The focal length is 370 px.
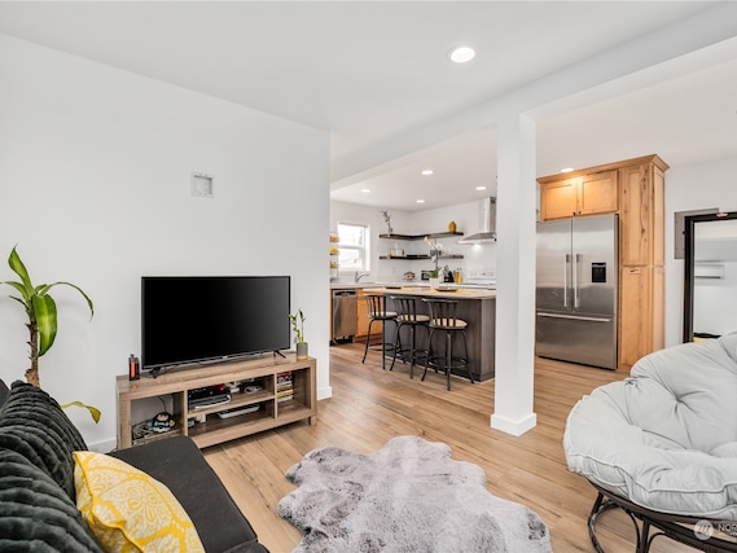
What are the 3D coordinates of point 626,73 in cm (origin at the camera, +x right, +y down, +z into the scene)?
(153, -120, 217)

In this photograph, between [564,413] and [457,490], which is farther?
[564,413]

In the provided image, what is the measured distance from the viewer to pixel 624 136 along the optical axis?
12.0ft

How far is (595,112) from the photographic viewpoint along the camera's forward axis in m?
3.09

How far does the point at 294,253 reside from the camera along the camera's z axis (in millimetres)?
3340

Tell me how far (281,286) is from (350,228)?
14.8ft

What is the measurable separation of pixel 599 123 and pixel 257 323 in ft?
11.4

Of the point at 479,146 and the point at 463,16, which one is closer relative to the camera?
the point at 463,16

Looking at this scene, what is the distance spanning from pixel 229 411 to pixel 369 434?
3.50 ft

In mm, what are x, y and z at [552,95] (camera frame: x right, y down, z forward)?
(1258, -1239, 2516)

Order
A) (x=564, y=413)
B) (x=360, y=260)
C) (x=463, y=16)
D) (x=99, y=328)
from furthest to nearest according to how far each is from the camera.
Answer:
(x=360, y=260) > (x=564, y=413) > (x=99, y=328) > (x=463, y=16)

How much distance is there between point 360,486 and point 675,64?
2.91 metres

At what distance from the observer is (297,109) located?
3.09 meters

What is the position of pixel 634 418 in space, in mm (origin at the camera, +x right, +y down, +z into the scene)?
(1332, 713, 1839)

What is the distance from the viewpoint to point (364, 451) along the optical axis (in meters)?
2.50

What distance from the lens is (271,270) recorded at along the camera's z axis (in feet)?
10.5

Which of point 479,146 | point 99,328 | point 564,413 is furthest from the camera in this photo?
point 479,146

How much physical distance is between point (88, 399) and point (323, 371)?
1777mm

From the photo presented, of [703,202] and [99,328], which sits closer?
[99,328]

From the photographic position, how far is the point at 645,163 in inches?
171

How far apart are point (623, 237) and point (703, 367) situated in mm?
3276

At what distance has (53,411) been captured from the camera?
3.74ft

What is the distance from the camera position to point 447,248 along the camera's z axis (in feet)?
25.6
